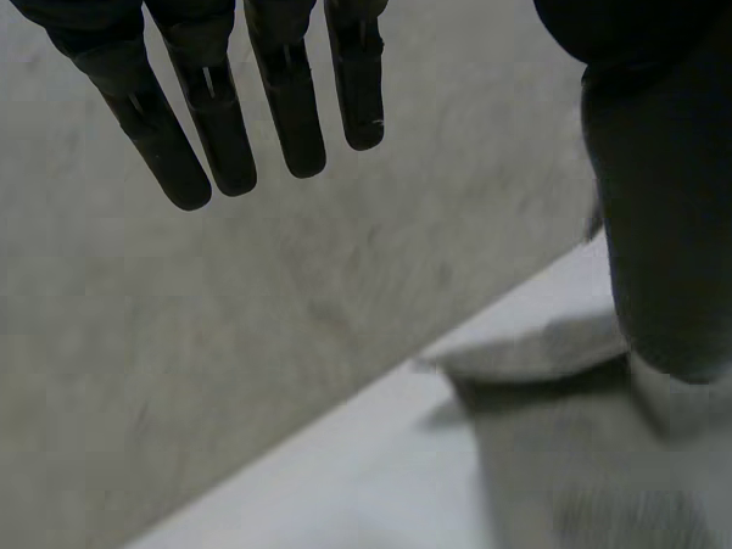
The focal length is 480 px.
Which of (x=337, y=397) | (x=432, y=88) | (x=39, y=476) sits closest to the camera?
(x=39, y=476)

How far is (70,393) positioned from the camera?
0.47m

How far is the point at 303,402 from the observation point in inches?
22.41

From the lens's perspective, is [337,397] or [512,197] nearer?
[337,397]

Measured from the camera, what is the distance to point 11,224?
0.46 m

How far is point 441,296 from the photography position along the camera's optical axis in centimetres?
67.4

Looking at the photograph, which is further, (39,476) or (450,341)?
(450,341)

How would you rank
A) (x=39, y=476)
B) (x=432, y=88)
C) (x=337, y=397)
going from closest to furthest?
(x=39, y=476), (x=337, y=397), (x=432, y=88)

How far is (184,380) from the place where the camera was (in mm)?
515

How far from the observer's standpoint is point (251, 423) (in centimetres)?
54.0

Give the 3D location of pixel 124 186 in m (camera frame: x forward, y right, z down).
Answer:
(0.513, -0.262, -0.095)

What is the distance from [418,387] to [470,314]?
20.2 cm

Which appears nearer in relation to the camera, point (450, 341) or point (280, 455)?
point (280, 455)

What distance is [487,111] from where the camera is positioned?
75.4 centimetres

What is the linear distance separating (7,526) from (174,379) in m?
0.19

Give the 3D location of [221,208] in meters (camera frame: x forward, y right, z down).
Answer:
(0.556, -0.169, -0.077)

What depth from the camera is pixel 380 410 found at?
51.3cm

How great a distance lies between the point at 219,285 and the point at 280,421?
0.570ft

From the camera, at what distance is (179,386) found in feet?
1.68

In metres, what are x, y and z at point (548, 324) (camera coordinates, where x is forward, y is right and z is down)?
(0.510, 0.194, 0.053)

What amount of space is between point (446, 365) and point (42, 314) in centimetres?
42.7

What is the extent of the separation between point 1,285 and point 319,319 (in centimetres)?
32.9

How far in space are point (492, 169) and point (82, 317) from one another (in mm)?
589
